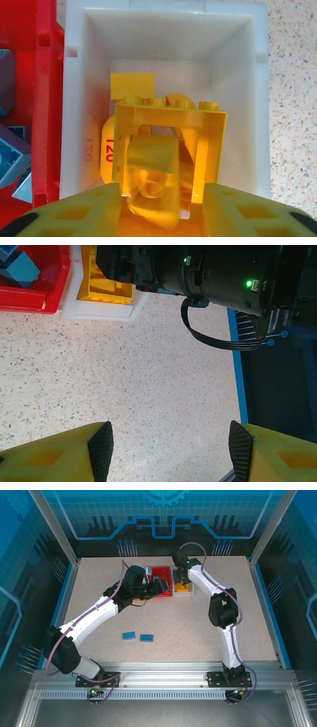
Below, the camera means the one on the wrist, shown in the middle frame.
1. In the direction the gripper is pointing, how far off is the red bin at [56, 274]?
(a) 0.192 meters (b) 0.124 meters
a
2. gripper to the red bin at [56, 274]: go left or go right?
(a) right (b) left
b
